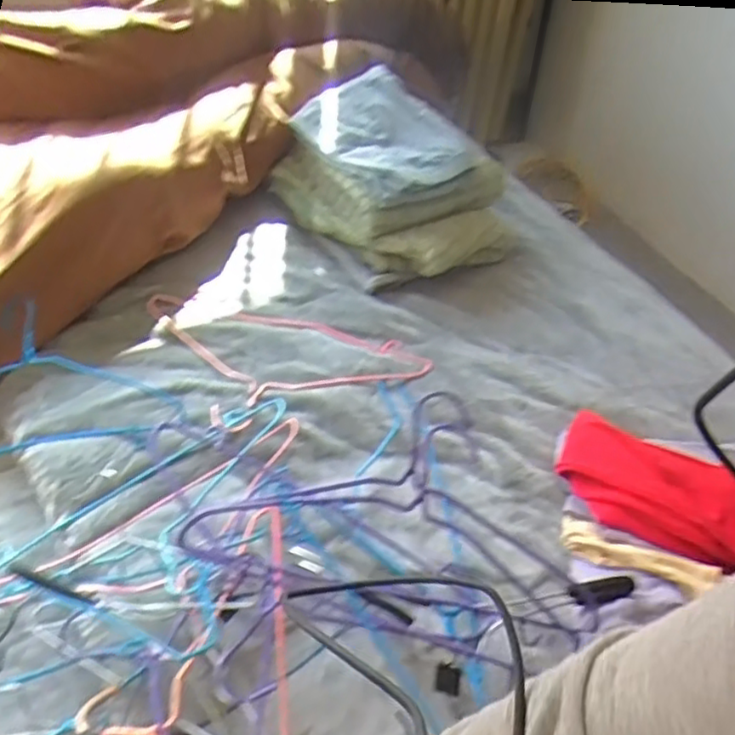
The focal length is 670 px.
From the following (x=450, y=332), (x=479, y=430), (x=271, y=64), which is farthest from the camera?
(x=271, y=64)

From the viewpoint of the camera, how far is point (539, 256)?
113.4cm

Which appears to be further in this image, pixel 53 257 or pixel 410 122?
pixel 410 122

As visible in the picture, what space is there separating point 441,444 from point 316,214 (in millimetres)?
463

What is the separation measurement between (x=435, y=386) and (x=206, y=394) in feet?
1.041

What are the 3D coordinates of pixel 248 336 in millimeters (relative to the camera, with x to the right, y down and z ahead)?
(-174, -45, 977)

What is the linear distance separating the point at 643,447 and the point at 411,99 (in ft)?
2.240

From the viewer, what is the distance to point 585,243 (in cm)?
113.2

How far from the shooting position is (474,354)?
3.292 feet

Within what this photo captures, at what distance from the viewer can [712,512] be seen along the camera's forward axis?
2.523ft

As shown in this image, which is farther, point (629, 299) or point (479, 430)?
point (629, 299)

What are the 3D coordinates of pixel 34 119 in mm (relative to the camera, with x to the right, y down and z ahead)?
(-566, -421, 1134)

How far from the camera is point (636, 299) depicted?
1.123m

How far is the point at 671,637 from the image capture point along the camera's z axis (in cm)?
27.1

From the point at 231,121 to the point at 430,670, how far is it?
2.859 ft

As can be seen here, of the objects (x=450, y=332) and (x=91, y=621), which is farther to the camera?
(x=450, y=332)

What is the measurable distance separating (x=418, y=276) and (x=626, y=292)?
358 millimetres

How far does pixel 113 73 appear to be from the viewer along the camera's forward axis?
43.51 inches

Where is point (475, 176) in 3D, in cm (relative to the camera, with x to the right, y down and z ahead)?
(17.5, -30.8, 107.7)

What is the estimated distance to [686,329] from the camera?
1.095 metres

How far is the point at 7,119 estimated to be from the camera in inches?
44.41

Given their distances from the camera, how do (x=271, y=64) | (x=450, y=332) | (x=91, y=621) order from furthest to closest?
(x=271, y=64) > (x=450, y=332) > (x=91, y=621)

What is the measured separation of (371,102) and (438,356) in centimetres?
45.0
